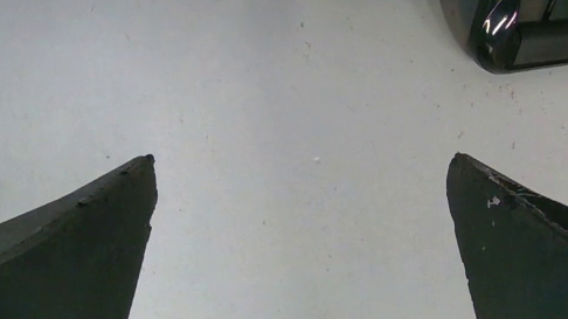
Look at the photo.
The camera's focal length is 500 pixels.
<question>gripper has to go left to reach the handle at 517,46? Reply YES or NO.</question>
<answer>NO</answer>
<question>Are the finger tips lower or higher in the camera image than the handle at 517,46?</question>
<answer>lower</answer>
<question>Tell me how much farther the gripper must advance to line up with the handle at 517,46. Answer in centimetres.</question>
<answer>10.6 cm</answer>
